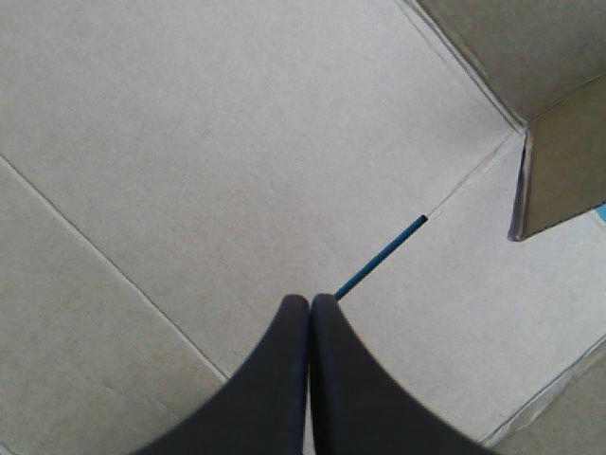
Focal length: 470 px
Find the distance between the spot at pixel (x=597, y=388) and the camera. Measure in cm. 23.1cm.
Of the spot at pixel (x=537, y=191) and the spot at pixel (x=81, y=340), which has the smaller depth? The spot at pixel (x=537, y=191).
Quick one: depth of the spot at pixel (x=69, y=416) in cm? 21.9cm.
